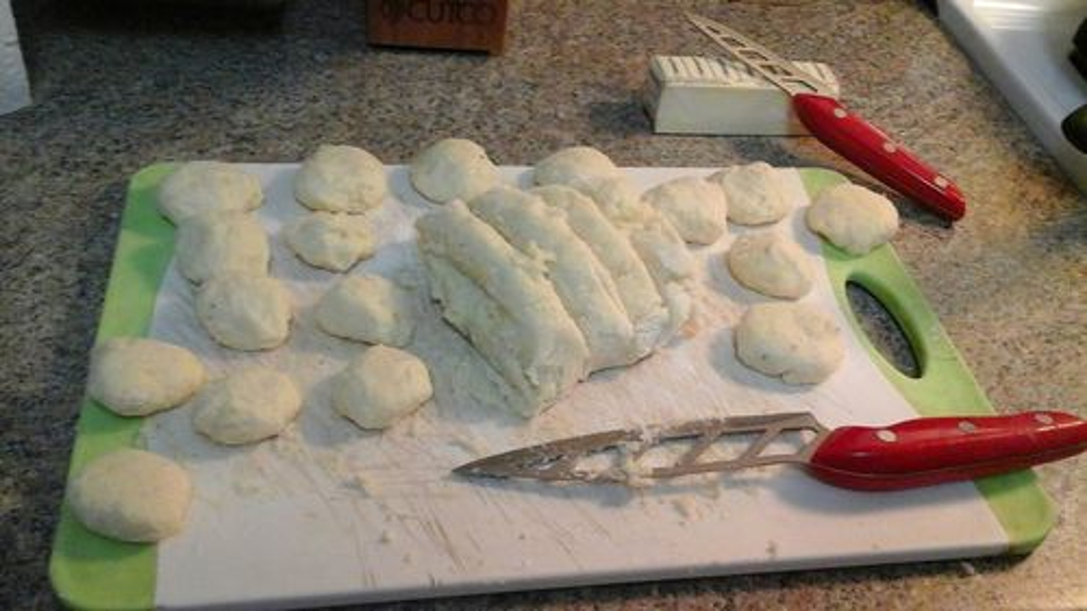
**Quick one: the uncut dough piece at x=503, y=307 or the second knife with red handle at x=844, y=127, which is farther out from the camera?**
the second knife with red handle

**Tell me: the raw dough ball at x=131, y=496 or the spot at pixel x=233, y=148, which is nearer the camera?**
the raw dough ball at x=131, y=496

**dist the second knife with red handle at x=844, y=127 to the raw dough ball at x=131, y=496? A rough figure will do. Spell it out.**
eighteen inches

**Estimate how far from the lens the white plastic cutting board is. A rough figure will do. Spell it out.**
twenty-eight inches

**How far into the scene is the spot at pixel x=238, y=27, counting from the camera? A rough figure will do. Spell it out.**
thirty-eight inches

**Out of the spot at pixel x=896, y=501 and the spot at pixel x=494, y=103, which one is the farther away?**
the spot at pixel x=494, y=103

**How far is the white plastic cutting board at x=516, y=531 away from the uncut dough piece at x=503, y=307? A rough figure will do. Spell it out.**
four inches

